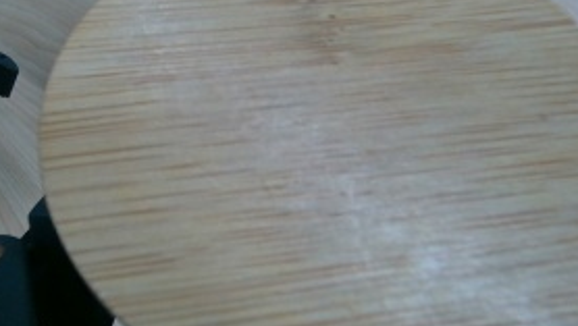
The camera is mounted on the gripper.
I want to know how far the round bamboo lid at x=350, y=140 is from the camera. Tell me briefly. 66 millimetres from the camera.
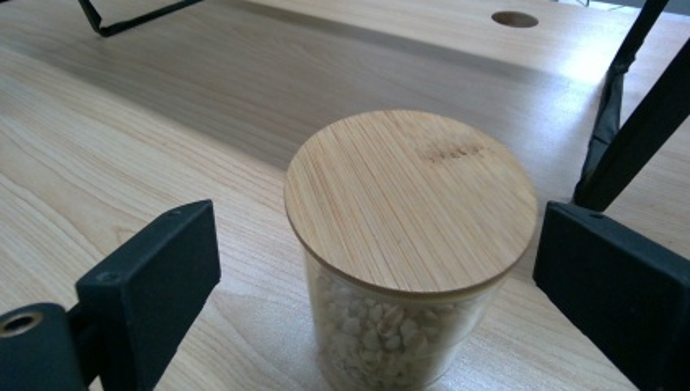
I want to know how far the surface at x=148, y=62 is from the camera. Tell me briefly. 323 millimetres from the camera.
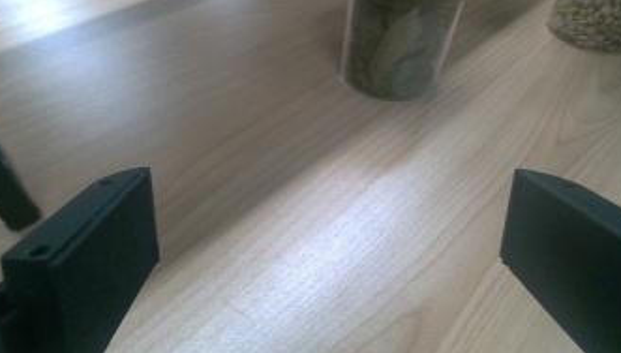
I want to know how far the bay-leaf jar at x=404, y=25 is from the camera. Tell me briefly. 216 millimetres from the camera.
